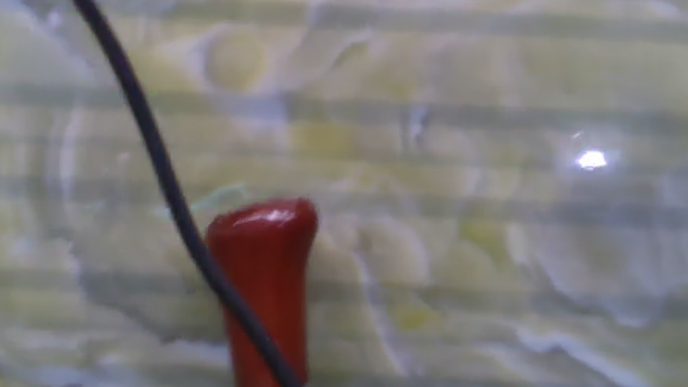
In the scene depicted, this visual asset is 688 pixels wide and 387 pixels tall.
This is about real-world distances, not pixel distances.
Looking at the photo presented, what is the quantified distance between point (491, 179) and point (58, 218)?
0.649 ft

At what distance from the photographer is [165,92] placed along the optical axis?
31.6cm

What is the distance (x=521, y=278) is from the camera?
1.060 ft

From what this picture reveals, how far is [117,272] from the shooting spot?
1.036 ft

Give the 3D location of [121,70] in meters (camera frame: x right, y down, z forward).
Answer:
(-0.100, -0.055, 0.315)

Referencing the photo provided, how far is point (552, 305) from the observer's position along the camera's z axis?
324 millimetres

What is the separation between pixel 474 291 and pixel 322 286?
7.0cm

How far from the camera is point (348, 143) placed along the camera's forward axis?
320 mm

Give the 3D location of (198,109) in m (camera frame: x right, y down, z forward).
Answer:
(-0.066, -0.038, 0.317)

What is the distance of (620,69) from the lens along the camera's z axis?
1.061 ft

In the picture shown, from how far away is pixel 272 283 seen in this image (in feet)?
0.774

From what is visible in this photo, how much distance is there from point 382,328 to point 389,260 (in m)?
0.032

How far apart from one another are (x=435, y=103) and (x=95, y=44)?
0.510 feet

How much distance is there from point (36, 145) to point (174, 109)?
0.065 metres

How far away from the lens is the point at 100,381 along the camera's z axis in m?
0.316

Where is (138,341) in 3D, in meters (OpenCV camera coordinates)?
(-0.094, 0.068, 0.316)

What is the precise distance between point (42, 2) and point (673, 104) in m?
0.286

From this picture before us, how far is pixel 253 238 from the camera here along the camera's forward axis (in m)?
0.231
